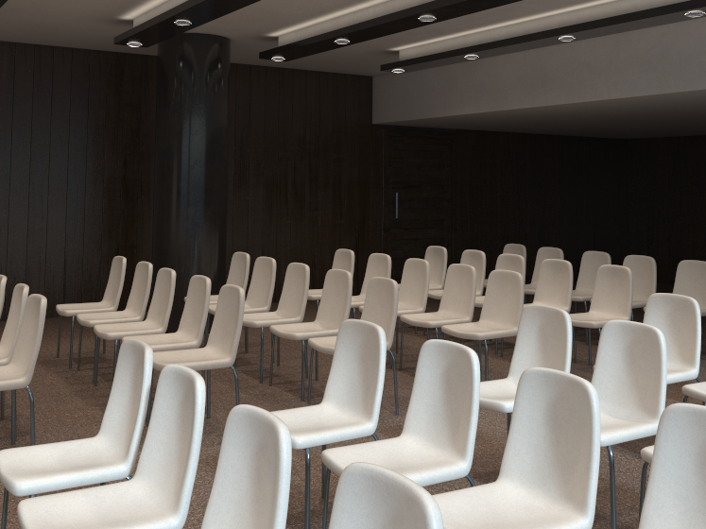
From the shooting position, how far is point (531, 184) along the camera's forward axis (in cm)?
1359

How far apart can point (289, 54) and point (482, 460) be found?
16.1ft

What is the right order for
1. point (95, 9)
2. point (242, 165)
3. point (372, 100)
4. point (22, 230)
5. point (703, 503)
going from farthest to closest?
point (372, 100) > point (242, 165) > point (22, 230) > point (95, 9) > point (703, 503)

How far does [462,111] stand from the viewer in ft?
33.3

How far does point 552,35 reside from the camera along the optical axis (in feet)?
24.0

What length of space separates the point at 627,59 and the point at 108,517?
6.87 m

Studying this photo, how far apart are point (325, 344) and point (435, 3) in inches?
106

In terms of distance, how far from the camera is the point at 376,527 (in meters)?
2.04

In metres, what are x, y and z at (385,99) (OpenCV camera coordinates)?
(0.46, -2.31, 11.51)

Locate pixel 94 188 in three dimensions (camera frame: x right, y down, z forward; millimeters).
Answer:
(-3074, -895, 9746)

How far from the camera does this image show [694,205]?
542 inches

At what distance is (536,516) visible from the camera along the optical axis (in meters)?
2.97

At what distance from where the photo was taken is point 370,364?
4.08 m

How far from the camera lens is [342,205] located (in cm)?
1166

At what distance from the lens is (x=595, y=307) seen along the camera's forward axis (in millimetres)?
7526

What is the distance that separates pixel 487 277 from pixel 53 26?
769 cm

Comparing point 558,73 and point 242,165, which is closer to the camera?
point 558,73

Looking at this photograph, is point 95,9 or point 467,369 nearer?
point 467,369

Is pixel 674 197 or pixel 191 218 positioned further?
pixel 674 197

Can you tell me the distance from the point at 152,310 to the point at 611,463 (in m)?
3.86

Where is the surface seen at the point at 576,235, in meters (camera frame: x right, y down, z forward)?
(3.77, -0.51, 14.24)

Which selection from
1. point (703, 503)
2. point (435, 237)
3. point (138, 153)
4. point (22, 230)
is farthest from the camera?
point (435, 237)

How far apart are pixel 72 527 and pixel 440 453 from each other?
1.48 meters
